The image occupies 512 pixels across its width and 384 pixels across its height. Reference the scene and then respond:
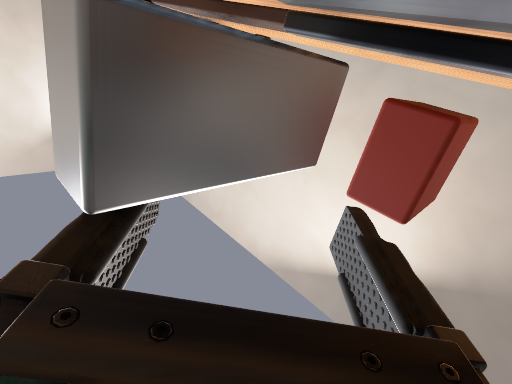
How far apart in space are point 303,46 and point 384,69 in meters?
0.56

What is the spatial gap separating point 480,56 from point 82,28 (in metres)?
0.14

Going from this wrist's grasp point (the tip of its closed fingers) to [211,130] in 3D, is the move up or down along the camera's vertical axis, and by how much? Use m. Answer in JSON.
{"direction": "up", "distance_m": 0.032}

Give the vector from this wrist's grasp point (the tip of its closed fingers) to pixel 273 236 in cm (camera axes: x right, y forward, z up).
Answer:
(14.3, 217.2, -34.7)

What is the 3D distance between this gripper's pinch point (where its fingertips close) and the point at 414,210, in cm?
12.6

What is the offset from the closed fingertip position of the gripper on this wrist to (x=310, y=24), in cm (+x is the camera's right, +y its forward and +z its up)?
(3.4, 1.3, 10.5)

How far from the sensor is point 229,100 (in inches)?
4.10

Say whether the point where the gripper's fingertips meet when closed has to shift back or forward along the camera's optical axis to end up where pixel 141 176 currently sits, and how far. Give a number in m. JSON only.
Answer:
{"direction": "back", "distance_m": 0.061}

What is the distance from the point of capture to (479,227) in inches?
54.85

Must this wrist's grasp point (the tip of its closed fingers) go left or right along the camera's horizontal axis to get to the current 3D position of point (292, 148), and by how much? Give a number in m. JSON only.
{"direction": "right", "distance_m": 0.021}

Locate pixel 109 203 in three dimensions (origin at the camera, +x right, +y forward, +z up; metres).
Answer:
(-0.045, 0.089, -0.004)

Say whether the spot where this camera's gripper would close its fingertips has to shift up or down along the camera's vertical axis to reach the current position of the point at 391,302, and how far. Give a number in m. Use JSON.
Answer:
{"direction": "down", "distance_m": 0.026}

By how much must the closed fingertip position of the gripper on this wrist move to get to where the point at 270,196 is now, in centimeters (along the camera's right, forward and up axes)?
(11.6, 211.7, -2.6)

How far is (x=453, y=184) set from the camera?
1434 millimetres

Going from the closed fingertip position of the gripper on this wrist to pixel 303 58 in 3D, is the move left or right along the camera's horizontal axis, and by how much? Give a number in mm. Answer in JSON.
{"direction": "right", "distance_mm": 22}

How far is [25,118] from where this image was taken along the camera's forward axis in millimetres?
2637

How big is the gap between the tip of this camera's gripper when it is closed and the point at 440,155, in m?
0.13

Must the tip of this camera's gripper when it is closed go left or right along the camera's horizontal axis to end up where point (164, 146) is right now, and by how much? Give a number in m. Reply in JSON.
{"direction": "left", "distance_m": 0.027}

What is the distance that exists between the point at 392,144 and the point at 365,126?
160.4 centimetres

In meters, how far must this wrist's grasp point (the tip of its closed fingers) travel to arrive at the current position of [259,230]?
2.29
